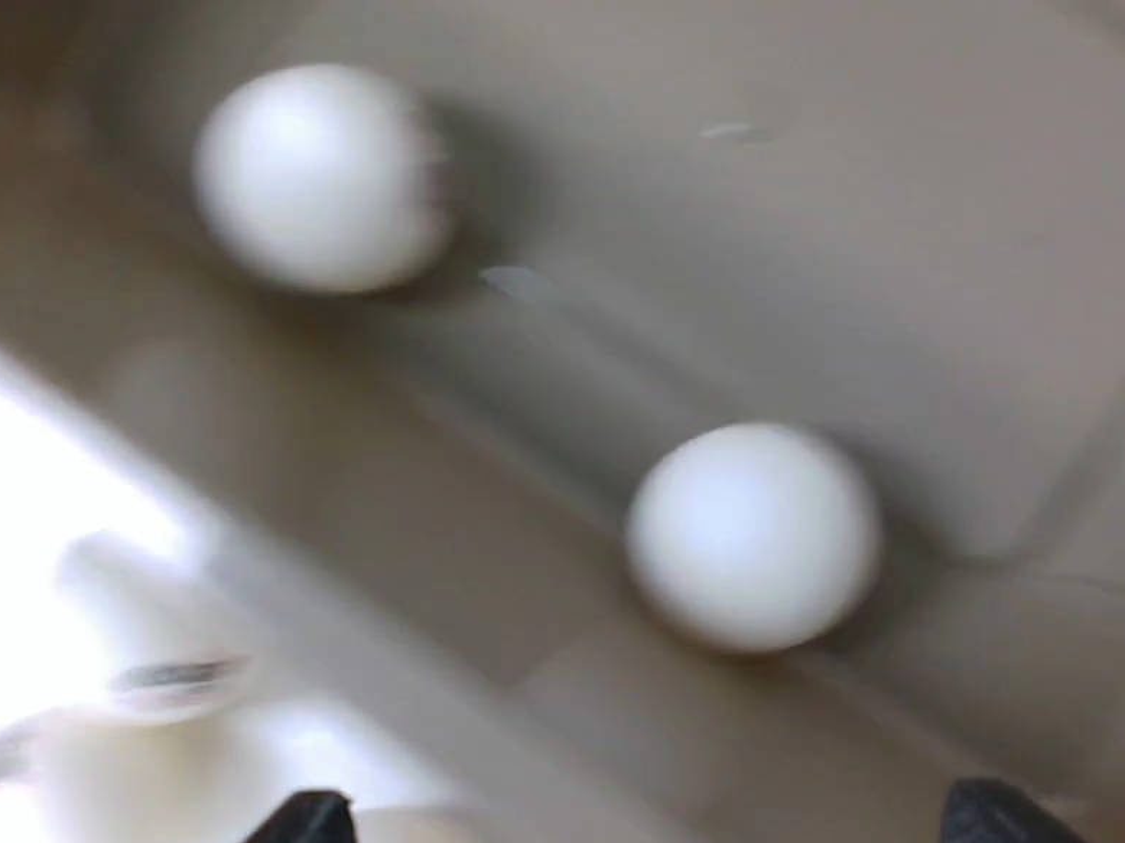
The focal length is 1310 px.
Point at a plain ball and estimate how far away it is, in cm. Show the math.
Pixel: (753, 517)
Edges: (703, 434), (806, 639)
Span in pixels = √((806 - 703)² + (639 - 434)²) = 229 px
Actual span ≈ 3.8 cm
Distance from the camera = focal length × actual span / span in pixels = 1310 × 3.8 / 229 = 21.7 cm
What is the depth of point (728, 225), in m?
0.245
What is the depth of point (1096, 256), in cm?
23.5
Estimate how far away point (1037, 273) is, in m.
0.237
